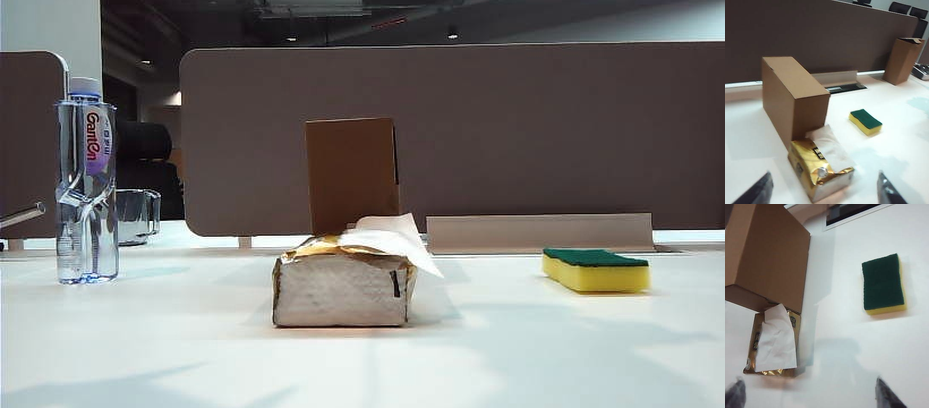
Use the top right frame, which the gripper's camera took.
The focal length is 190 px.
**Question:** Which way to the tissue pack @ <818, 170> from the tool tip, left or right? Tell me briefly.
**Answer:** Aligning the TCP with the tissue pack @ <818, 170> requires a shift to the left.

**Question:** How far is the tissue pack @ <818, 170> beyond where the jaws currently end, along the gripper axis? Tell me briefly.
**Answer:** Looking down the gripper's axis, the fingertips are behind the tissue pack @ <818, 170> by 21.8 centimeters.

